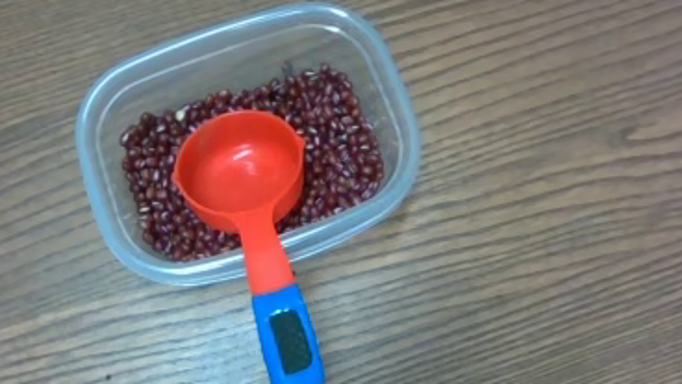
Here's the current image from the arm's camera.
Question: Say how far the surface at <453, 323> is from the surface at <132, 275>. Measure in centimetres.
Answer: Estimated: 18.6 cm.

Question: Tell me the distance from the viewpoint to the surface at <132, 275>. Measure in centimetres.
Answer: The surface at <132, 275> sits about 33.8 cm away.

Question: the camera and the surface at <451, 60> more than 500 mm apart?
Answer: No

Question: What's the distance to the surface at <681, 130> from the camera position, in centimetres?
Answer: Depth: 38.2 cm.

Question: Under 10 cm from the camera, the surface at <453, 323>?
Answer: No

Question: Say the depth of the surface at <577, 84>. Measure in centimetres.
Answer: Its depth is about 38.5 cm.

